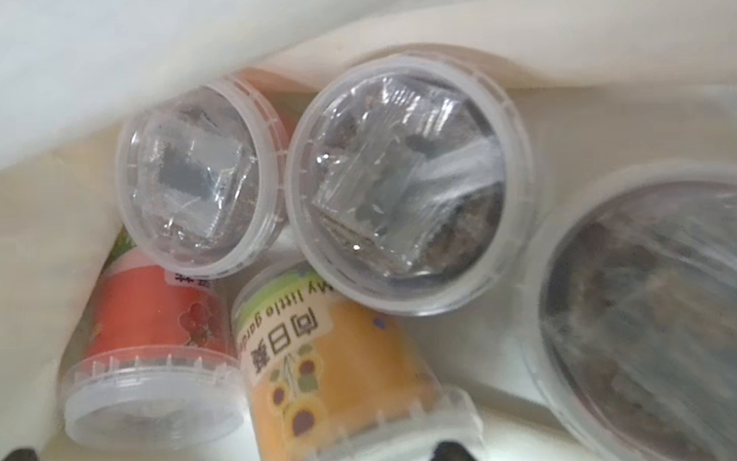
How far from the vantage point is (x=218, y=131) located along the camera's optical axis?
6.67 inches

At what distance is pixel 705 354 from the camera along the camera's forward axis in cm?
13.6

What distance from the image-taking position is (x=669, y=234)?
14.0 centimetres

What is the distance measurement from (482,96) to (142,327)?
12.6 cm

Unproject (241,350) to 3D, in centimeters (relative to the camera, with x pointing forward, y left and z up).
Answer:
(17.2, 4.3, -3.7)

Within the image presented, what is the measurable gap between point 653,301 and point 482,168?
0.150 feet

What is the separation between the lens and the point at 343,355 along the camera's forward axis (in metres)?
0.153

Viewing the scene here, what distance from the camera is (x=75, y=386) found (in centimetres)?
16.0

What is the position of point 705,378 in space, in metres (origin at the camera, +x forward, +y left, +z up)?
(0.135, -0.068, -0.028)

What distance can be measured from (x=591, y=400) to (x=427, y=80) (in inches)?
3.26

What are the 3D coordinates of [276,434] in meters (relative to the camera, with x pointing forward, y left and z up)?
(0.152, 0.028, -0.054)

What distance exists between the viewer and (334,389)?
14.9 centimetres

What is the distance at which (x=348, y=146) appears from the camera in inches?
6.17

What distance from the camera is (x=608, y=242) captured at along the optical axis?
0.469 ft

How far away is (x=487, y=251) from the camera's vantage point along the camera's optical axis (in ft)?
0.479
